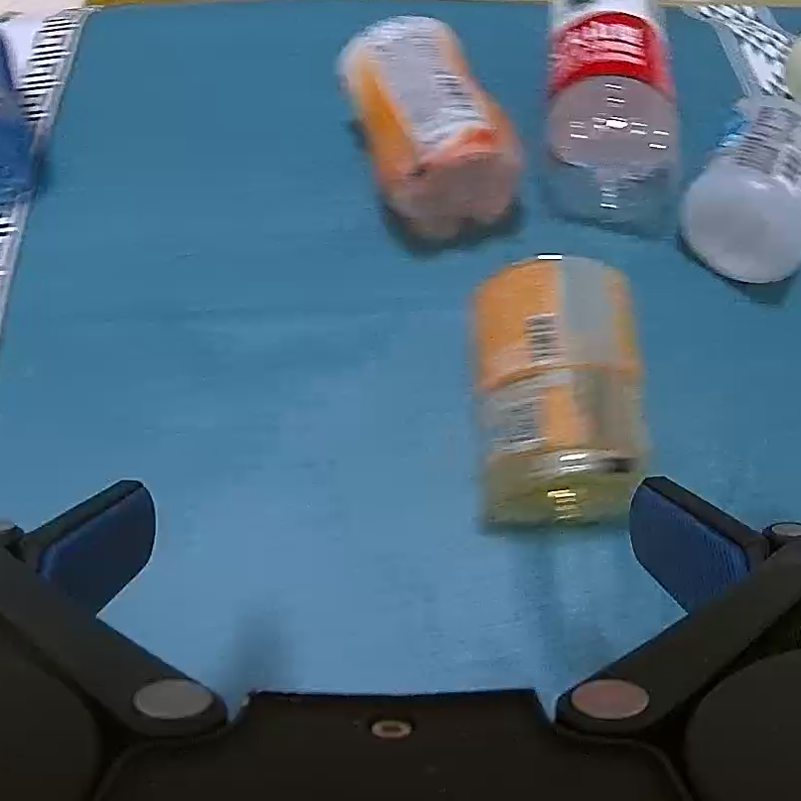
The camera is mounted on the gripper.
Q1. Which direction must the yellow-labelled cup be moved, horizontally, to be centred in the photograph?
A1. left

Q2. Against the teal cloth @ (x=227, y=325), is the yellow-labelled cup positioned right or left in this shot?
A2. right

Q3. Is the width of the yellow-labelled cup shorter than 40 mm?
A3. Nope.

